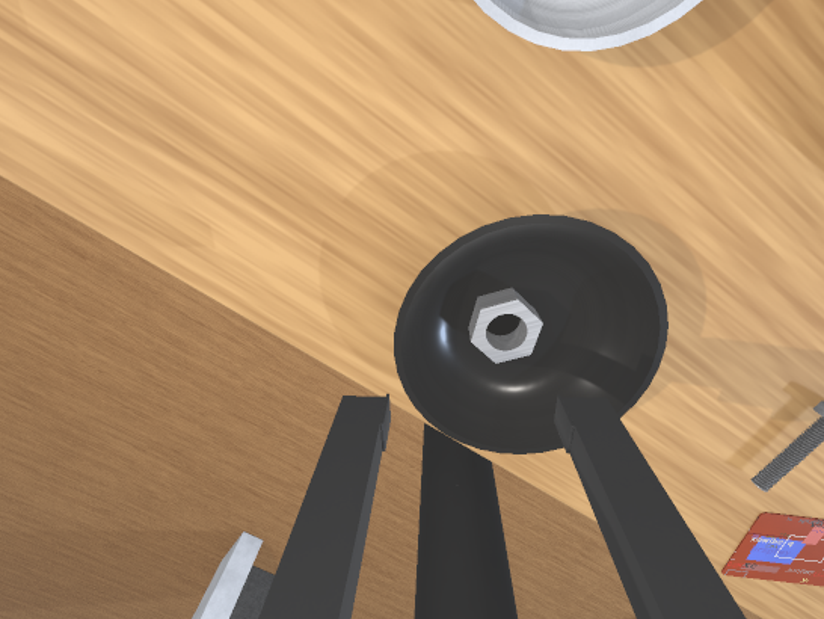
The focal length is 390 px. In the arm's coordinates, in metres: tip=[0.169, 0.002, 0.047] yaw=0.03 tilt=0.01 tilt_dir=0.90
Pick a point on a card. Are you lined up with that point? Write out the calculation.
Card: at (812, 550)
Where the gripper would land: (462, 333)
Gap right in the picture ≈ 0.206 m
Gap up in the picture ≈ -0.143 m
Picture right, in the arm's axes = (cos(yaw), sin(yaw)) = (cos(0.03), sin(0.03)) = (1.000, 0.030)
Picture up, in the arm's axes = (-sin(yaw), cos(yaw)) = (-0.030, 1.000)
Move = gap right × picture right + gap up × picture up = 0.206 × (1.000, 0.030) + (-0.143) × (-0.030, 1.000) = (0.210, -0.137) m
New position = tip + move = (0.169, 0.002) + (0.210, -0.137) = (0.379, -0.135) m
Length of the move = √(0.210² + (-0.137)²) = 0.251 m
Lined up (within 0.02 m)? 0.251 ≥ 0.02, so no
